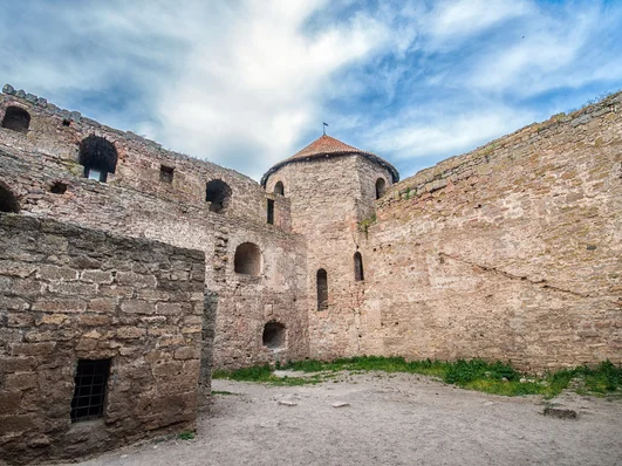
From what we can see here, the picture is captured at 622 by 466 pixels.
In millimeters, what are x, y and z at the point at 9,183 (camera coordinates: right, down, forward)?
(-7787, -1286, 8819)

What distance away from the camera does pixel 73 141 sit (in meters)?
11.5

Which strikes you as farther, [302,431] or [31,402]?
[302,431]

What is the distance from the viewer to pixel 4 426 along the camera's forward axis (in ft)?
10.6

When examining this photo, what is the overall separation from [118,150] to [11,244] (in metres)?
9.94

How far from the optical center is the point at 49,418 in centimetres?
350

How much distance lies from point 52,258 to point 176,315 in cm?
156

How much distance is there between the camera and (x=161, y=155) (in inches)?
521

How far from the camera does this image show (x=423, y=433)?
15.0ft

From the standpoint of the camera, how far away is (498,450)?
12.9 ft

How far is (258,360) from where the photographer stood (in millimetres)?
12281

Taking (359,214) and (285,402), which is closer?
(285,402)

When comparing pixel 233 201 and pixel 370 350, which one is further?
pixel 233 201

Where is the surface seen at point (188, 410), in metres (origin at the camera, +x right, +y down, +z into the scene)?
(-1.60, 2.30, 4.50)

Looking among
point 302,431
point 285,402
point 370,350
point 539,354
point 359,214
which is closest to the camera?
point 302,431

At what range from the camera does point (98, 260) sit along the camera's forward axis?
161 inches

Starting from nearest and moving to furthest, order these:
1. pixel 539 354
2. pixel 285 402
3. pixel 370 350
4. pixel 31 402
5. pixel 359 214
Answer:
pixel 31 402 → pixel 285 402 → pixel 539 354 → pixel 370 350 → pixel 359 214

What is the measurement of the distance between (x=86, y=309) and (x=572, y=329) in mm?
9158

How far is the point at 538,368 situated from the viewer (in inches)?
322

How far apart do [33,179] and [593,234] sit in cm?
1379

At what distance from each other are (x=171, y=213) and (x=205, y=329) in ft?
22.7

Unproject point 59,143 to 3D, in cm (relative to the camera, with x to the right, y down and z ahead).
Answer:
(-821, -292, 1116)

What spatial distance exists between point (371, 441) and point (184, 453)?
2173mm
